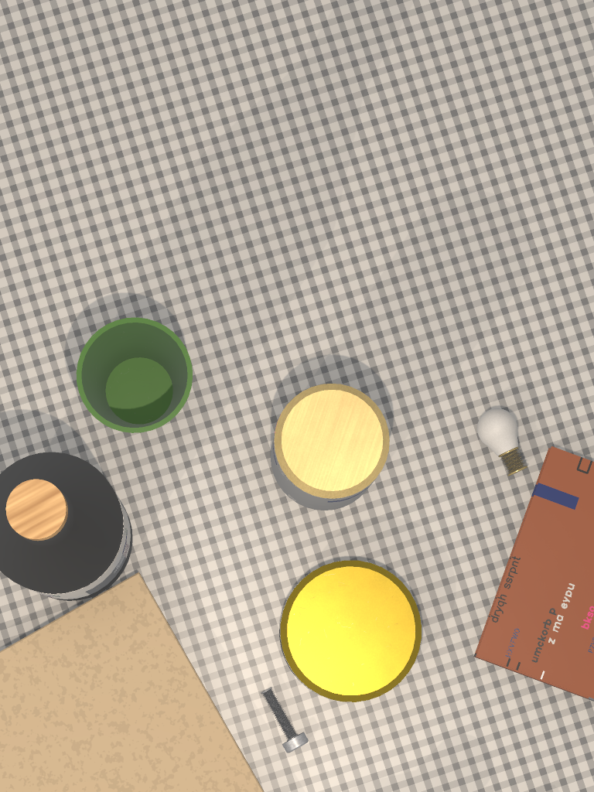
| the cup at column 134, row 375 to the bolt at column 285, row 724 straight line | 0.23 m |
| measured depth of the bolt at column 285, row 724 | 1.60 m |
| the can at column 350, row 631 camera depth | 1.58 m |
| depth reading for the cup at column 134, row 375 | 1.63 m |
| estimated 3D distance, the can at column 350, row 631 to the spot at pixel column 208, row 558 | 0.10 m |
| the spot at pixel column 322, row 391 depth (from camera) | 1.51 m |
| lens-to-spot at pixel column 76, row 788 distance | 1.58 m |
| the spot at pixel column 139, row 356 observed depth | 1.63 m |
